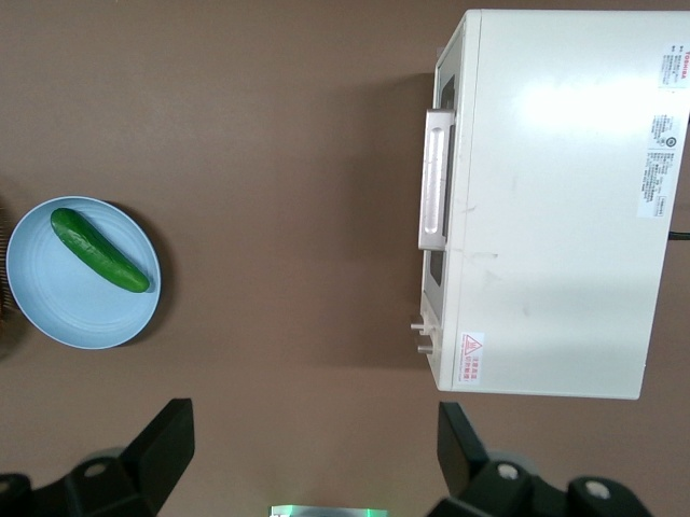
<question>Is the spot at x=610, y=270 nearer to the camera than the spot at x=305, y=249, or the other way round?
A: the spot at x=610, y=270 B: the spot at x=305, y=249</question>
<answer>A</answer>
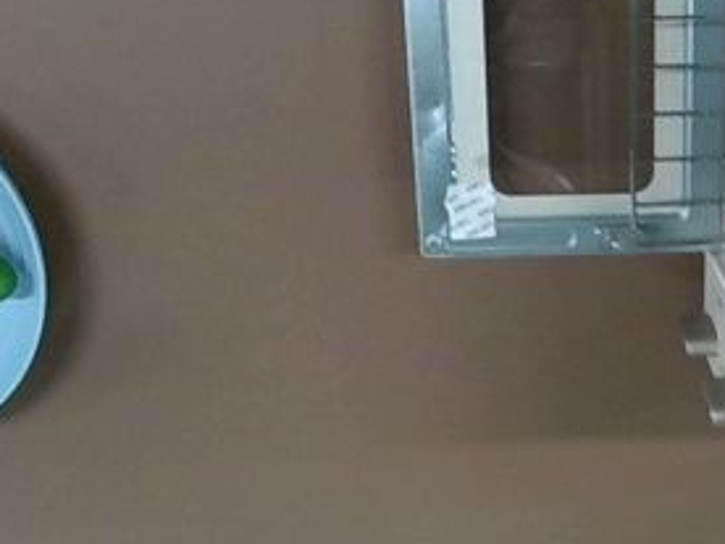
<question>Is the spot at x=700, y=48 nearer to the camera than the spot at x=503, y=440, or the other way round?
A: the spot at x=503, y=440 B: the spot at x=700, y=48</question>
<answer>B</answer>
